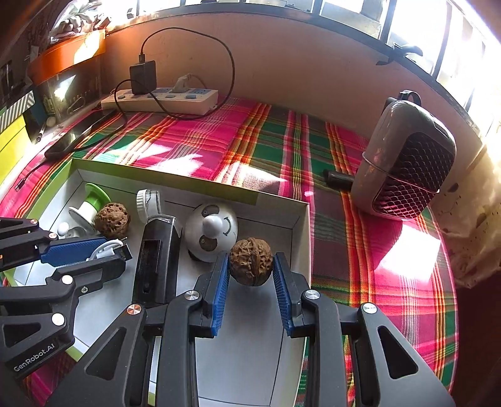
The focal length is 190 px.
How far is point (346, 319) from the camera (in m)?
0.07
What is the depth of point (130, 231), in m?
0.14
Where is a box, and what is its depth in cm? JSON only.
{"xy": [251, 365], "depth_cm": 9.3}
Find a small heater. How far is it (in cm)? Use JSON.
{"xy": [407, 158], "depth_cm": 12.4}
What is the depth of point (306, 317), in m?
0.07
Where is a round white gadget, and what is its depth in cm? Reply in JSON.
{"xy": [211, 229], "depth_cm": 12.7}
